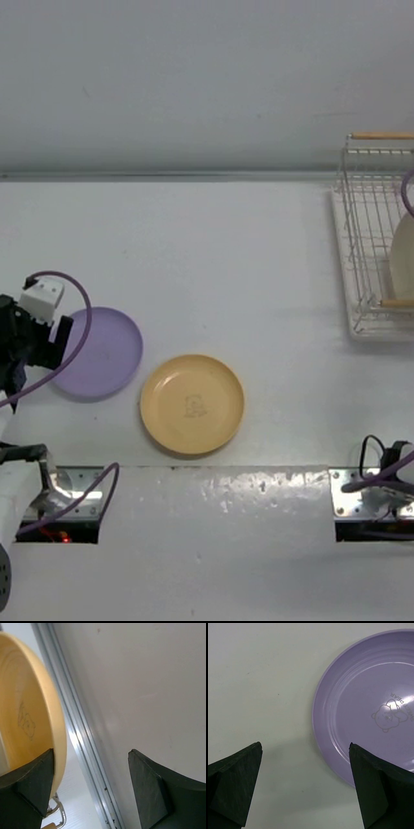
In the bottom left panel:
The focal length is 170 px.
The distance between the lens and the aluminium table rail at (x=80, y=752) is 39.4 centimeters.
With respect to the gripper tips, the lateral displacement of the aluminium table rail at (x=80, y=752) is 3.2 centimeters left.
